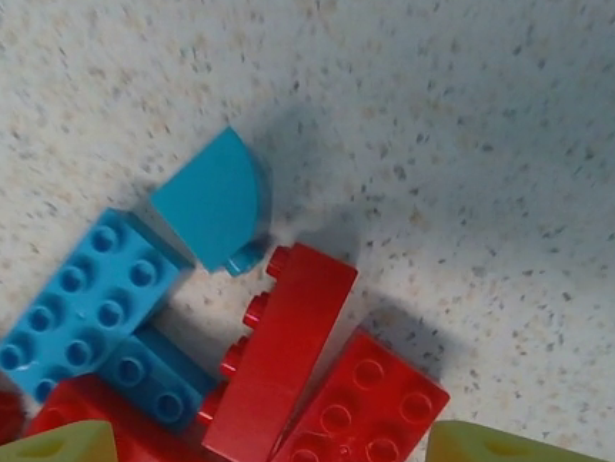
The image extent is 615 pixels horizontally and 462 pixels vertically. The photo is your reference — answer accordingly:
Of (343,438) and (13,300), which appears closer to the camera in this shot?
(343,438)

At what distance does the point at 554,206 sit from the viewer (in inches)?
7.15

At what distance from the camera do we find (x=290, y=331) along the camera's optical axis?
154 millimetres

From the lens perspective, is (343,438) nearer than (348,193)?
Yes

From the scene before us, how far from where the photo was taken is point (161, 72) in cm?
19.0

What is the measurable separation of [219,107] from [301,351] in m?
0.087

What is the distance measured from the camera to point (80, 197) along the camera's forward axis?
0.625 feet

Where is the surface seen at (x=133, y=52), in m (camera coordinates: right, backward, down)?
(-0.061, -0.191, -0.062)

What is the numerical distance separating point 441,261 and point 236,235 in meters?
0.069

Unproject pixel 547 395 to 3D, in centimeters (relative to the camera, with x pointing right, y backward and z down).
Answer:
(7.5, -18.0, 5.2)

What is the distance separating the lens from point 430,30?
7.31 inches

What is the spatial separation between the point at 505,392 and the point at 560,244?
0.163ft

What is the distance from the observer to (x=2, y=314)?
19.1cm

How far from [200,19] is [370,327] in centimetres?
11.9

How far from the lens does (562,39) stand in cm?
18.3

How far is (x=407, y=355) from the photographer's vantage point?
0.183m

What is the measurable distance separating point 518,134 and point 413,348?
0.249 feet

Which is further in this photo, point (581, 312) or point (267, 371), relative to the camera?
point (581, 312)

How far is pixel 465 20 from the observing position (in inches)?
7.29

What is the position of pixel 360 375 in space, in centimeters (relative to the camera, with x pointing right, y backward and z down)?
(1.5, -16.4, 4.2)

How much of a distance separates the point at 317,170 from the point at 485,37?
0.224 ft
